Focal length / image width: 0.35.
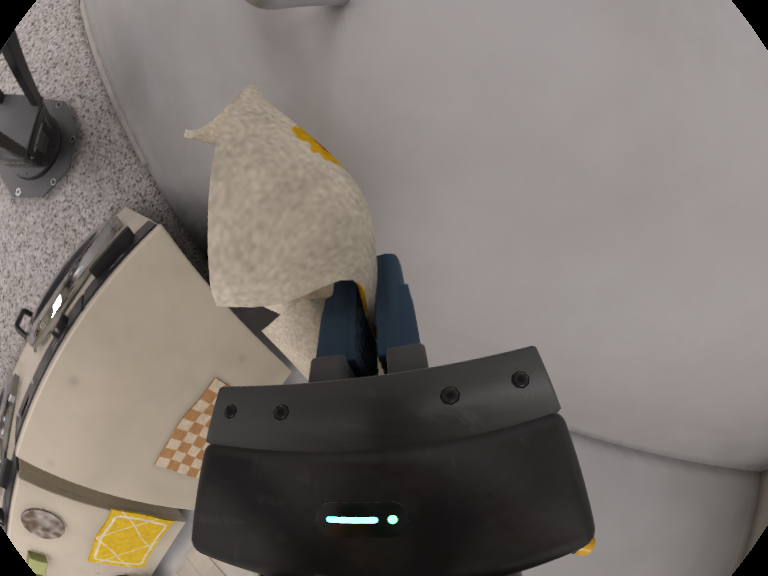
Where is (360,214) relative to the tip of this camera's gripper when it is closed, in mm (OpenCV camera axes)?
(-4, -26, -36)

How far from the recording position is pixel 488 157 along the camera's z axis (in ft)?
0.709

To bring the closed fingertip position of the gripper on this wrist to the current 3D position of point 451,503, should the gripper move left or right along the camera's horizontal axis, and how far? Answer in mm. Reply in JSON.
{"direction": "right", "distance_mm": 18}

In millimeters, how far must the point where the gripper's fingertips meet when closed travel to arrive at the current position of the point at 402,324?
48

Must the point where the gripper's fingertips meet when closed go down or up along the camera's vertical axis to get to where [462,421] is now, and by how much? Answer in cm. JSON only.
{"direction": "down", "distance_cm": 3.0}

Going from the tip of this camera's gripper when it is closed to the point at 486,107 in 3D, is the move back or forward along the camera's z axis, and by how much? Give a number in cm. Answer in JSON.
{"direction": "forward", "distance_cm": 5.0}

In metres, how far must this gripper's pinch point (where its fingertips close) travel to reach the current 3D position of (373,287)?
0.038

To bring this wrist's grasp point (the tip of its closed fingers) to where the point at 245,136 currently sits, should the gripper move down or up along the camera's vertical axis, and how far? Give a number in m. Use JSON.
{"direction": "up", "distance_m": 0.054}

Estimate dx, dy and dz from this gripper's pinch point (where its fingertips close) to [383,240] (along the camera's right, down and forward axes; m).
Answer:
(0.004, -0.068, 0.257)

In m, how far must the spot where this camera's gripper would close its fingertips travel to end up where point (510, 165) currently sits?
0.180

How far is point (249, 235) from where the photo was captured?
0.080 m

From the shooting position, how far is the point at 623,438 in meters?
0.419

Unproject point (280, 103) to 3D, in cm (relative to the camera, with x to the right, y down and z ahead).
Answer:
(-13.4, -23.9, 27.8)

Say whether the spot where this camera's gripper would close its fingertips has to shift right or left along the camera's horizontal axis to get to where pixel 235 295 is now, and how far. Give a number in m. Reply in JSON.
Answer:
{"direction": "left", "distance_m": 0.045}

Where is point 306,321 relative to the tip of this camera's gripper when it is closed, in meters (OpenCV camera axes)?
(-0.046, 0.022, 0.039)

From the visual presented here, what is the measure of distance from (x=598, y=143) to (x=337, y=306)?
228 millimetres

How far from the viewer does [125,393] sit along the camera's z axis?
331 millimetres

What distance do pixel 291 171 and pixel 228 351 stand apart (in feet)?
1.985

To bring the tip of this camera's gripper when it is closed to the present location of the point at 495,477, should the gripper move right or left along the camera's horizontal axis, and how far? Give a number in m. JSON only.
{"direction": "right", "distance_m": 0.027}

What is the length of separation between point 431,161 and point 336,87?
13.1cm
